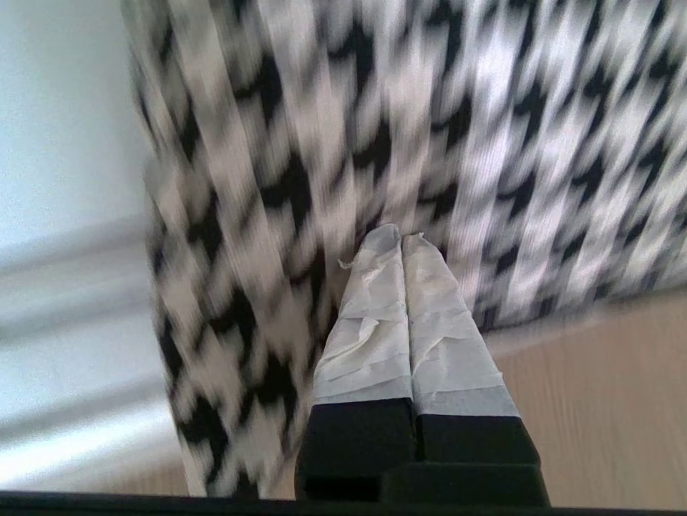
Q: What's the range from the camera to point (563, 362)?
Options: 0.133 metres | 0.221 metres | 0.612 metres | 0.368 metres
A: 0.368 metres
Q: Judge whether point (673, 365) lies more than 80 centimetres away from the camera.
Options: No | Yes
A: No
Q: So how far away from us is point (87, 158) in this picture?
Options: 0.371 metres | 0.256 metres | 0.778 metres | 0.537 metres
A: 0.256 metres
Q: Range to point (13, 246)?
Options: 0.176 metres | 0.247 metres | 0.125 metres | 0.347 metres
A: 0.247 metres
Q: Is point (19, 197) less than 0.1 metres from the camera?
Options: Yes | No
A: No
